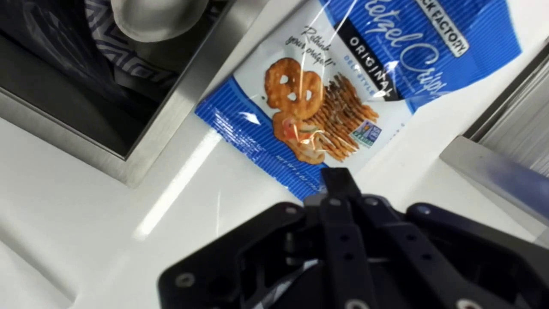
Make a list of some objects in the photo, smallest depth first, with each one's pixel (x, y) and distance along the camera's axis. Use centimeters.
- blue pretzel bag: [331, 86]; 20.9 cm
- black plastic bag: [56, 31]; 35.2 cm

